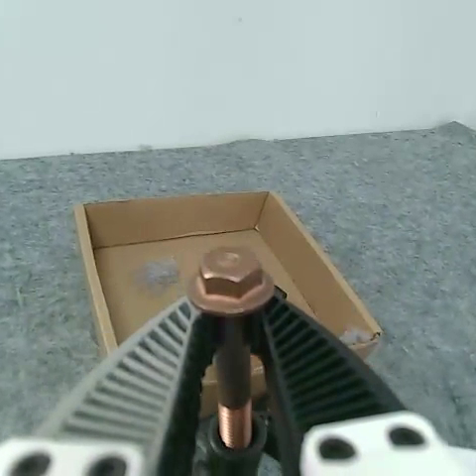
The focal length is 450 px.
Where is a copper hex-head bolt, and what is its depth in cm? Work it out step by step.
Position in the image: (230, 285)
Opposite edges: (195, 306), (259, 262)
Span in pixels = sqrt((259 - 195)**2 + (306 - 262)**2) = 78 px
True span ~ 1.9 cm
Distance = focal length * true span / span in pixels = 450 * 1.9 / 78 = 11.0 cm
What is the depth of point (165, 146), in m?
0.467
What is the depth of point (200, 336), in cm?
10.3
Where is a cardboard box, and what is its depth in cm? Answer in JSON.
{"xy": [125, 235], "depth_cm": 32.3}
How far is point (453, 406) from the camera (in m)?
0.269
